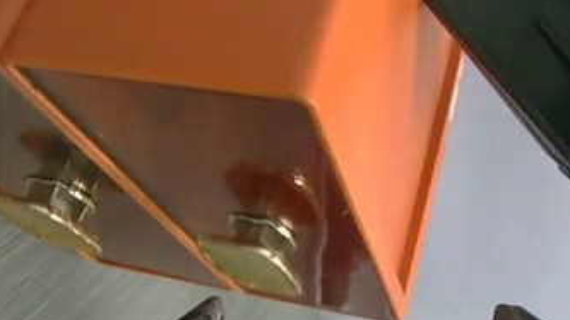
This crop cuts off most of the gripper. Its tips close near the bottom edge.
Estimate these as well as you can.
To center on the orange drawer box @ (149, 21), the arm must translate left.
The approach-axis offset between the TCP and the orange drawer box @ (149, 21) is 4.1 cm.
